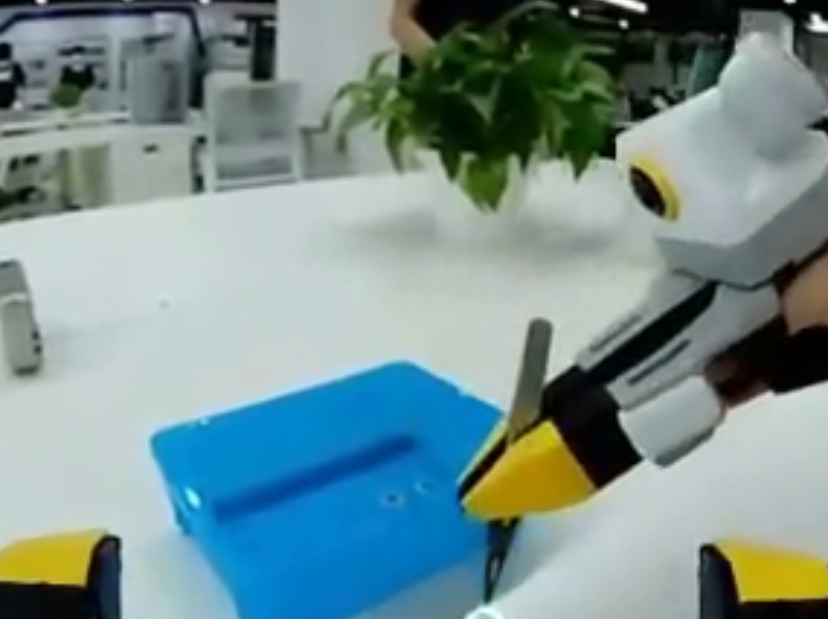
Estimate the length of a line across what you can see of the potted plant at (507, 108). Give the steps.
Real size ~ 32.1 cm
Opposite edges: (388, 149), (608, 75)
Size in the image = sqrt((608 - 388)**2 + (149 - 75)**2) = 232 px
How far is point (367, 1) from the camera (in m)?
3.065
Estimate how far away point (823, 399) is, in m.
0.415
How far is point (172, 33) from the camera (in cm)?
498.4
